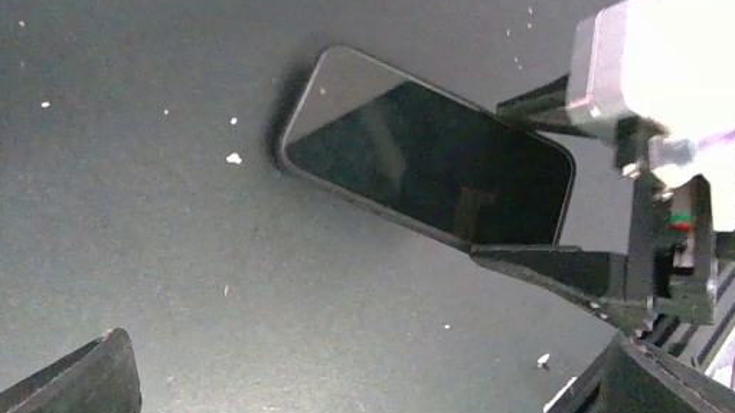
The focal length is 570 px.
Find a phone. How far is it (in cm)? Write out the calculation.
Pixel: (414, 154)
Edge pixels: (299, 100), (562, 222)
Size in pixels = √((562 − 299)² + (222 − 100)²) = 290 px
Real size ≈ 14.2 cm
Depth = focal length × real size ÷ size in pixels = 570 × 14.2 ÷ 290 = 27.9 cm
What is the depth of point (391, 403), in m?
0.297
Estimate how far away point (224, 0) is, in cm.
27.1
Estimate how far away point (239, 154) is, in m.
0.264
